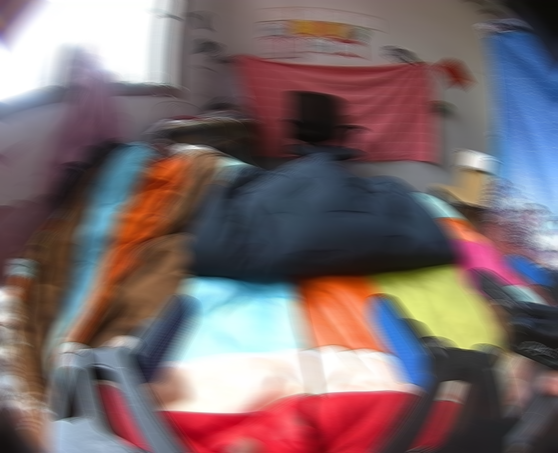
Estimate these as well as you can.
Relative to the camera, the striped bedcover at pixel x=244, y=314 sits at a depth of 294 millimetres.
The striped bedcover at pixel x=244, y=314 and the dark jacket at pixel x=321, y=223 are 175 millimetres apart.
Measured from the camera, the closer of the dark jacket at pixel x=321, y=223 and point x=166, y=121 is the dark jacket at pixel x=321, y=223.
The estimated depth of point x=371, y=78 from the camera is 1440 millimetres.
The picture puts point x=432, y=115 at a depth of 1495 millimetres.
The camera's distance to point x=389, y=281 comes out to 322 millimetres.
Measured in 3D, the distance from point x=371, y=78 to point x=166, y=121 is 1752 millimetres.
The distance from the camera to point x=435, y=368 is 46 millimetres.
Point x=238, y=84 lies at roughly 1609 millimetres from the camera.
